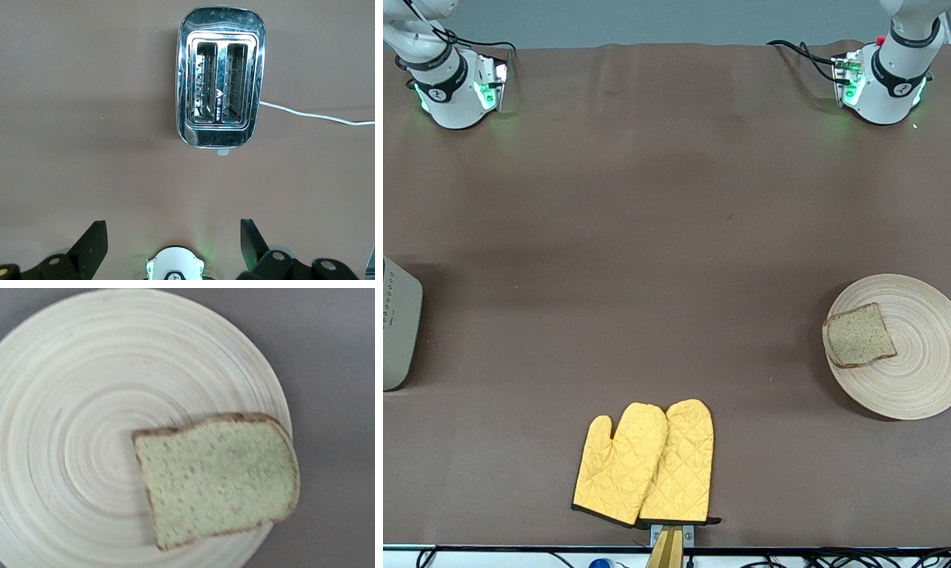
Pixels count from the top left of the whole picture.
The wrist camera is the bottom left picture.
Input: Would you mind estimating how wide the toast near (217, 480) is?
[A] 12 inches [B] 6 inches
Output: B
